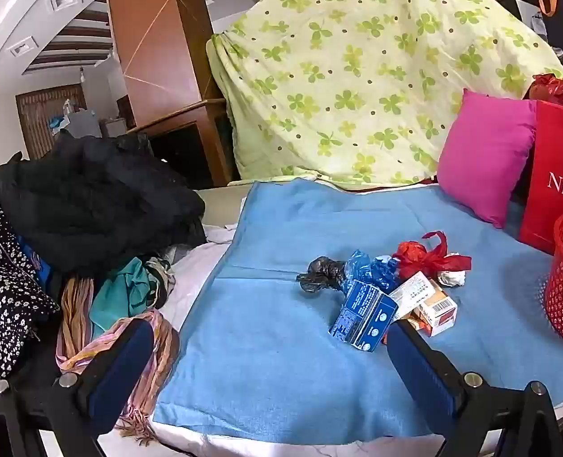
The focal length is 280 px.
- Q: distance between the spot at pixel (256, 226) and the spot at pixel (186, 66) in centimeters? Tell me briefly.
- About 80.9 centimeters apart.
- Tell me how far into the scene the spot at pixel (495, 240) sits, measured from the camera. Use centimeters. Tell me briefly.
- I'd say 55.4 centimeters.
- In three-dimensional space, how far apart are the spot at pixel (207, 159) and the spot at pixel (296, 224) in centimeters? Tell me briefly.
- Close to 61.8 centimeters.
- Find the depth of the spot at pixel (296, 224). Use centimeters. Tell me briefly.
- Approximately 86.5 centimeters.
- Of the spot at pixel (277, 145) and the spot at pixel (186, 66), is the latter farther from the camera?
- No.
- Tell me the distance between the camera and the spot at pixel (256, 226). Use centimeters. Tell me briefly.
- I'd say 88.4 centimeters.
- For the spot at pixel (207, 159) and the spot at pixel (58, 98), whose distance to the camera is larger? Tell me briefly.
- The spot at pixel (58, 98) is further.
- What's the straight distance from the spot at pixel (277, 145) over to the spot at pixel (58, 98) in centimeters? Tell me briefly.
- Around 427.3 centimeters.
